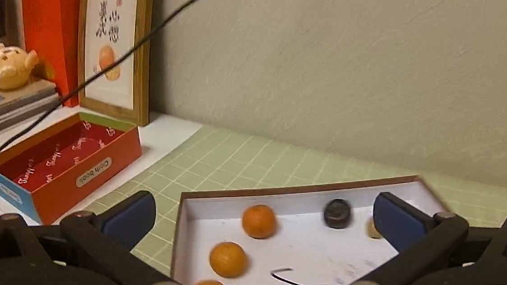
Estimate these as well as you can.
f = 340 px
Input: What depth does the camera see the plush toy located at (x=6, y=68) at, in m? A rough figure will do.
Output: About 0.67 m
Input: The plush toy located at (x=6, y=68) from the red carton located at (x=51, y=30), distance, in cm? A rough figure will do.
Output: About 16 cm
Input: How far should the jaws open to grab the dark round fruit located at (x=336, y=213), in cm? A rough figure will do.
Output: About 4 cm
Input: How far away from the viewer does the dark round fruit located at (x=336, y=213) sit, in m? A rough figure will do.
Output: About 0.40 m
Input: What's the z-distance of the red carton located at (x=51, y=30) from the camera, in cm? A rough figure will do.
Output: About 72 cm
